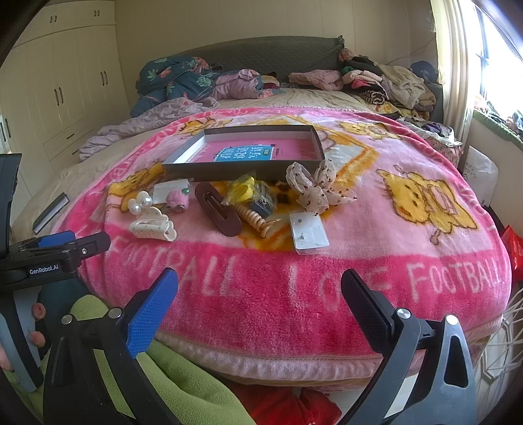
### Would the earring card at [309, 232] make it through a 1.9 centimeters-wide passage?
no

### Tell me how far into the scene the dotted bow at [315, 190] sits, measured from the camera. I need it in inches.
roughly 10.1 inches

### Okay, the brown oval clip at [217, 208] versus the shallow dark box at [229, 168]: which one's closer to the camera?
the brown oval clip

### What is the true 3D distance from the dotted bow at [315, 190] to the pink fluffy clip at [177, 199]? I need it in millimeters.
roughly 197 millimeters

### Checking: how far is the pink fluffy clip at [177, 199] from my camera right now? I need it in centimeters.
roughly 28.0 centimeters

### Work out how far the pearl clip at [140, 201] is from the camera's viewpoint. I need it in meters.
roughly 0.296 meters

